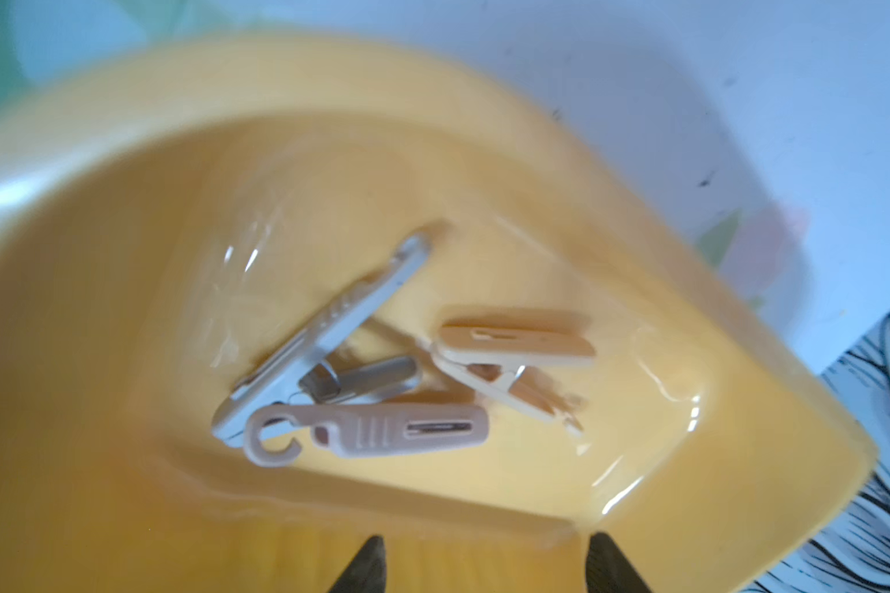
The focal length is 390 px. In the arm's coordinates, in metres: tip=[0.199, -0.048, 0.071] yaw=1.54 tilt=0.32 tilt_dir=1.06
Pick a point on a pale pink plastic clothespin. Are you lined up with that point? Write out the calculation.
Pale pink plastic clothespin: pixel (472, 350)
Where the gripper would land: (451, 406)
Offset right in the image ≈ 0.007 m
Offset up in the image ≈ 0.021 m
Image right, in the arm's axes = (cos(yaw), sin(yaw)) = (cos(1.54), sin(1.54)) = (0.031, 1.000)
Image up, in the arm's axes = (-sin(yaw), cos(yaw)) = (-1.000, 0.031)
Move = offset right × image right + offset up × image up = 0.007 × (0.031, 1.000) + 0.021 × (-1.000, 0.031) = (-0.021, 0.008) m
Target = tip + move = (0.199, -0.048) + (-0.021, 0.008) = (0.178, -0.040) m
Distance to move = √((-0.021)² + 0.008²) = 0.022 m
Lined up (within 0.02 m)? 0.022 ≥ 0.02, so no
